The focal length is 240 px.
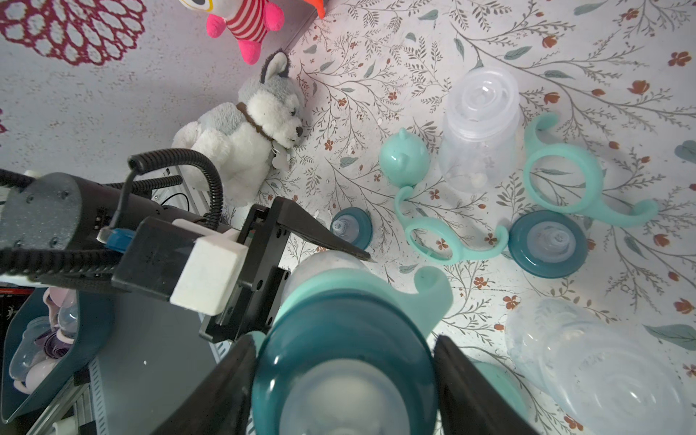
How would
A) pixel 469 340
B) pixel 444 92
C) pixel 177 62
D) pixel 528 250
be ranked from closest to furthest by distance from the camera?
pixel 528 250 < pixel 469 340 < pixel 444 92 < pixel 177 62

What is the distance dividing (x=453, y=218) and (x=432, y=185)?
0.050 meters

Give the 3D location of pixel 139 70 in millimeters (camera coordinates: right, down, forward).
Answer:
(-396, -255, 467)

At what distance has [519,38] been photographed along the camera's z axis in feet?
1.066

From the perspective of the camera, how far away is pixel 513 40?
1.074 ft

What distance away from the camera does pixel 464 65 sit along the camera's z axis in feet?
1.145

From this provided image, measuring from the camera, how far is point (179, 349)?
1.537ft

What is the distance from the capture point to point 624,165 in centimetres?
25.5

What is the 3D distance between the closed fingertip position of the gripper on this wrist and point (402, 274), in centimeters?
24.6

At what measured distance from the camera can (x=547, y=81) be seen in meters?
0.301

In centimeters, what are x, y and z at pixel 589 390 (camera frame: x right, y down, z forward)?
(13.7, 9.3, 13.6)

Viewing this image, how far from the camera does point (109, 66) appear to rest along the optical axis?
1.439ft

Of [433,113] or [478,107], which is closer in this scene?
[478,107]

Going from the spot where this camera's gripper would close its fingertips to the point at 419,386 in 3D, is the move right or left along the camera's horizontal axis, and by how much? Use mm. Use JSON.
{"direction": "right", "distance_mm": 23}

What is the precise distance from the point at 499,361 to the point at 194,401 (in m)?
0.310

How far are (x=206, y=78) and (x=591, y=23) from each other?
2.174 ft

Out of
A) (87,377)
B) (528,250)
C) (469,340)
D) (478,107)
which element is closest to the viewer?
(478,107)

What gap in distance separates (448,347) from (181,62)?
2.127ft

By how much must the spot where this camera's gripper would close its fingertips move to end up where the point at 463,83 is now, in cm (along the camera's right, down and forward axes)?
(9.6, -14.9, 10.2)

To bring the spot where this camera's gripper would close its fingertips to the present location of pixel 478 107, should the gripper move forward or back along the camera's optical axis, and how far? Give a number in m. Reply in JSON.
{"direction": "forward", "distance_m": 0.098}

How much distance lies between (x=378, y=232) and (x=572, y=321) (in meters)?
0.220

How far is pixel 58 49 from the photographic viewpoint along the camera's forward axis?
1.281ft

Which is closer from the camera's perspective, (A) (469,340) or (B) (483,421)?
(B) (483,421)

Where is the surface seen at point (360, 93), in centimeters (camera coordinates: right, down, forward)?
(2.6, -19.0, 41.6)

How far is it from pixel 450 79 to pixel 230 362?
40.5 cm

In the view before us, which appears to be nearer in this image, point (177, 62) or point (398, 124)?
point (398, 124)

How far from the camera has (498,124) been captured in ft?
0.628
